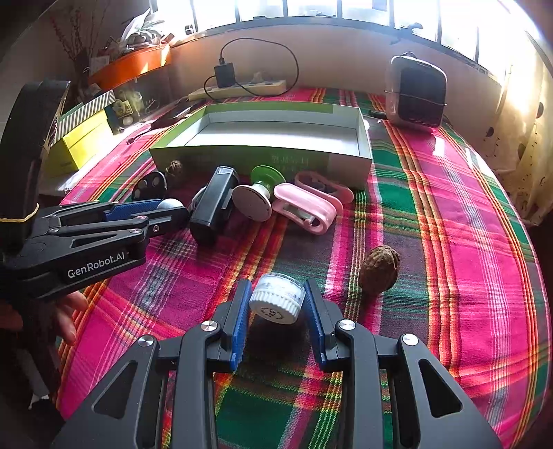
Seen from the camera, of the white ball seen at (168, 203) and the small white ribbed-lid jar the further one is the white ball.
The straight-line distance between the small white ribbed-lid jar seen at (277, 296) and the cardboard box seen at (289, 136) is 224 millimeters.
The small white ribbed-lid jar measures 25 millimeters across.
